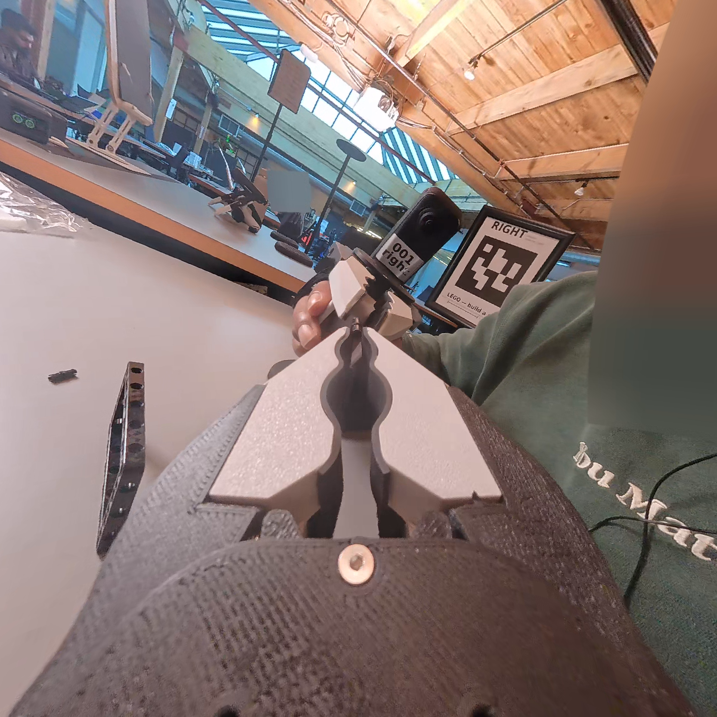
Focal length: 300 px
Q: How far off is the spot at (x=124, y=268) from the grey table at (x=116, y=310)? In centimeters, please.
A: about 15.0 centimeters
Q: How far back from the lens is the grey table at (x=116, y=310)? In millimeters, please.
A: about 333 millimeters
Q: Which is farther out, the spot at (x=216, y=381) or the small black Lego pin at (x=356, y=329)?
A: the spot at (x=216, y=381)
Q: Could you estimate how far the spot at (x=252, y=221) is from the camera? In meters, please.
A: about 1.048 meters
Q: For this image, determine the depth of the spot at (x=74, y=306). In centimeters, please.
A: about 30.2 centimeters
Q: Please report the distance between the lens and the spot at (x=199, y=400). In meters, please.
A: about 0.271 meters
